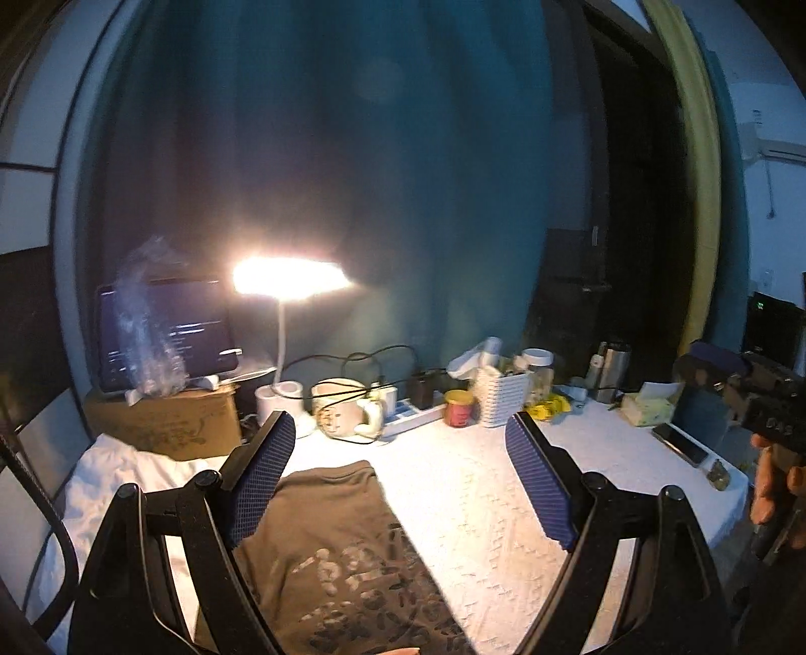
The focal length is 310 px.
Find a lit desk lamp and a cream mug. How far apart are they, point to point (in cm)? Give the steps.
Lit desk lamp: at (290, 277), depth ≈ 38.5 cm
Cream mug: at (343, 413), depth ≈ 50.1 cm
Offset across the image ≈ 21.4 cm
Depth offset = 50.1 − 38.5 = 11.6 cm
Distance = √(offset across the image² + depth offset²) = √(21.4² + 11.6²) = 24.3 cm
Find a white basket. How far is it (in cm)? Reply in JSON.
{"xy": [504, 398], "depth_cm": 56.1}
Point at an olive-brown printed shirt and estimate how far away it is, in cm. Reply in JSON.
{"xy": [343, 554], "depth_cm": 27.2}
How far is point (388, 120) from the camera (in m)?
0.413
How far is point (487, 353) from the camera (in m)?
0.584
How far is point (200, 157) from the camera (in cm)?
35.8
